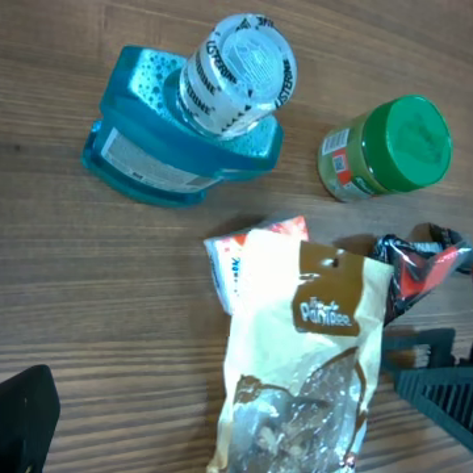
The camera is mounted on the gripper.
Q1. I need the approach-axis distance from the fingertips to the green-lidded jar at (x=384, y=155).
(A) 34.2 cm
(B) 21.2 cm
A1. (B) 21.2 cm

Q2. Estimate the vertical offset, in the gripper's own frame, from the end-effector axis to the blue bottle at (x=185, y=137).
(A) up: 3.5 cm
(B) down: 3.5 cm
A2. (A) up: 3.5 cm

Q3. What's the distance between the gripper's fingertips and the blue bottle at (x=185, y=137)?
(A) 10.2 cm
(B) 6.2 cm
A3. (A) 10.2 cm

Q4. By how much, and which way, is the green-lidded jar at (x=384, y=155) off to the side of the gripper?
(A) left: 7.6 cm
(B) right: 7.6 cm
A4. (B) right: 7.6 cm

